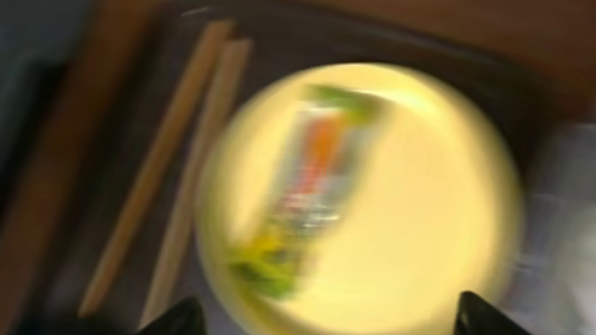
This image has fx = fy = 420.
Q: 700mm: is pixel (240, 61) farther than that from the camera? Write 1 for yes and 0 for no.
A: 0
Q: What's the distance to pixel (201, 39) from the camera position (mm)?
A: 327mm
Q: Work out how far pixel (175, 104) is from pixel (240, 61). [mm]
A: 59mm
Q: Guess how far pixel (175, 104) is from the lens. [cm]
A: 32.3cm
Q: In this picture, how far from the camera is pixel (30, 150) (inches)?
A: 14.2in
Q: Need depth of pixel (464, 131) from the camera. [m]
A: 0.242m
